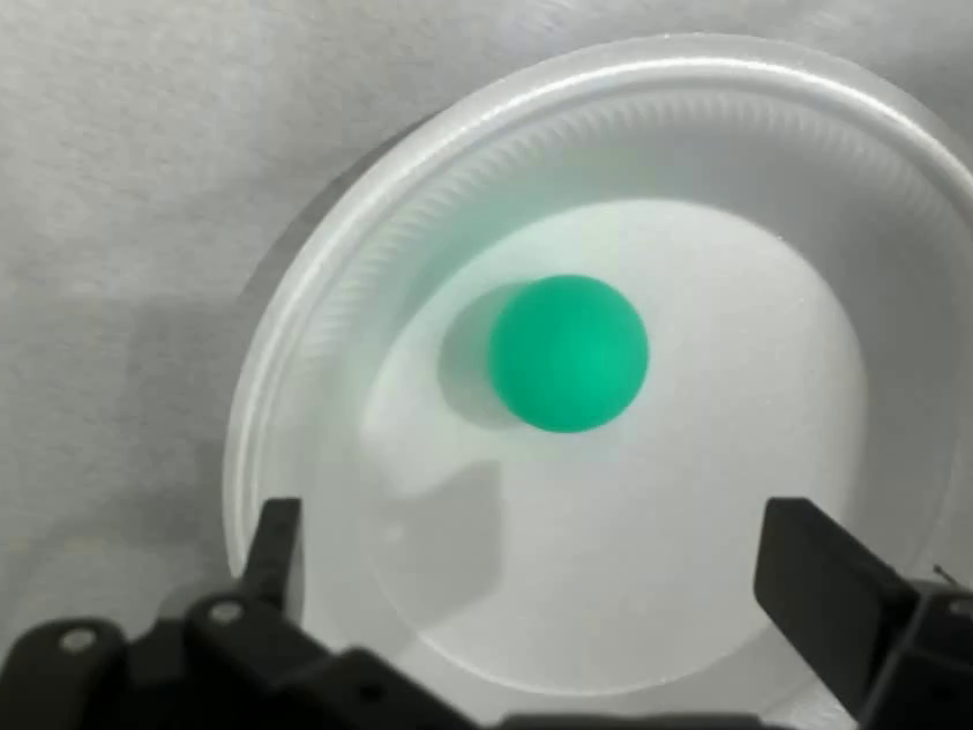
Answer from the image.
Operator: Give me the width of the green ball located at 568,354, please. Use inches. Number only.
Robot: 1.5
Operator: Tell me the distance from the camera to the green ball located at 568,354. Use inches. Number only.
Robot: 7.8
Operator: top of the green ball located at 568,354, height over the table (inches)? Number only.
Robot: 1.7
